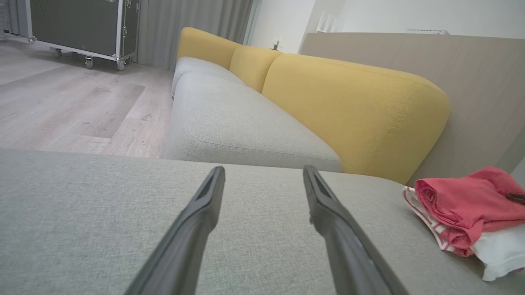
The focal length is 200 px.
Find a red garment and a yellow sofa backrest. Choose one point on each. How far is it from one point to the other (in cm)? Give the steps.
Red garment: at (465, 202), depth ≈ 30.9 cm
Yellow sofa backrest: at (374, 110), depth ≈ 68.3 cm
Offset in the image plane ≈ 24.1 cm
Depth offset = 68.3 - 30.9 = 37.4 cm
Total distance = √(offset in the image plane² + depth offset²) = √(24.1² + 37.4²) = 44.5 cm
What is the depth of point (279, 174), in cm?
37.4
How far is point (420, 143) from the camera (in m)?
0.699
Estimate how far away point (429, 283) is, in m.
0.219
